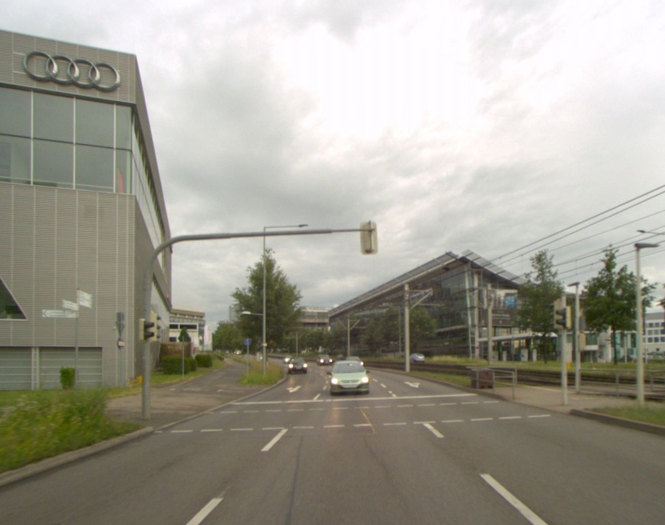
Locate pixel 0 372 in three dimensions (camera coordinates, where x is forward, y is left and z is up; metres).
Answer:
(31.90, 21.85, -7.39)

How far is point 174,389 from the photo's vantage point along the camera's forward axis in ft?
77.9

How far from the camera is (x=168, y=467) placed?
7500 millimetres

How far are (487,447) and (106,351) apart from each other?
31.4 meters

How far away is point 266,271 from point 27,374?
17.4 meters

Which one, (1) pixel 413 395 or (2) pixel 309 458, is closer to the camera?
(2) pixel 309 458

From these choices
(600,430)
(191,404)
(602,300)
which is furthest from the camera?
(602,300)

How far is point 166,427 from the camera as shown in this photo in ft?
40.2

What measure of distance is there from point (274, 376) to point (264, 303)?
325 inches

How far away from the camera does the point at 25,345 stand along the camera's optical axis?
31964mm

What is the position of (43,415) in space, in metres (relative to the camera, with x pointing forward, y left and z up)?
(9.53, 5.83, -3.12)

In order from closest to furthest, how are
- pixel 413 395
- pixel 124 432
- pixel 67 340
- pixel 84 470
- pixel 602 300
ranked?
1. pixel 84 470
2. pixel 124 432
3. pixel 413 395
4. pixel 67 340
5. pixel 602 300

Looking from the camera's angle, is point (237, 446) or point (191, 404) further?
point (191, 404)

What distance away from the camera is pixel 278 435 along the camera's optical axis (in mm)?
10350

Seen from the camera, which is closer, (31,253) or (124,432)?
(124,432)

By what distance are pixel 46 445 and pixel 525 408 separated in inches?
459

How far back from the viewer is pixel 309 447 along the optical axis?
28.9ft

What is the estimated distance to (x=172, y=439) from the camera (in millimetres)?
10387

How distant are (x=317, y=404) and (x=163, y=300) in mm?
49526

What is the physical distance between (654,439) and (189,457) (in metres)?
8.35

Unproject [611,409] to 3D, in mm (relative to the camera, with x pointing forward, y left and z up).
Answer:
(11797, -7415, -3877)

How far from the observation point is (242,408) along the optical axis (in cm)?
1682

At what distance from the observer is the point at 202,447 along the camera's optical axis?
9.17 m
